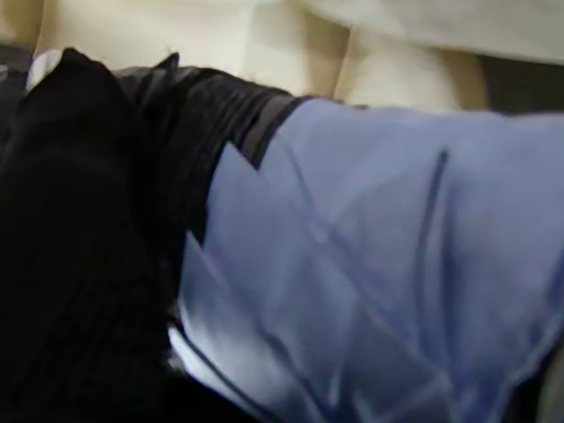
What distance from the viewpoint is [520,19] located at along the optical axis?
60.2cm

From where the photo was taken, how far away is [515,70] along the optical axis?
61.6cm

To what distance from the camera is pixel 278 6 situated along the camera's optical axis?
0.673m

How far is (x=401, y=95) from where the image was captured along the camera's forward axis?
0.640 metres

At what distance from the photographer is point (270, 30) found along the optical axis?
67.8 centimetres

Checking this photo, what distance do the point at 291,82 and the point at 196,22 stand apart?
14.9 centimetres

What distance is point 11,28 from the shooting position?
0.770 m

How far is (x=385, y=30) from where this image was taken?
63.3cm

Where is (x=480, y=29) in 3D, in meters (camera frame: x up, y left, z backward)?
(0.196, -0.214, -0.610)

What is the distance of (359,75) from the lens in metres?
0.650

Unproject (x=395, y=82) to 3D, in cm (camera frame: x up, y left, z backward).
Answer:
(14.7, -12.8, -64.0)

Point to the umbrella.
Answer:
(421, 260)
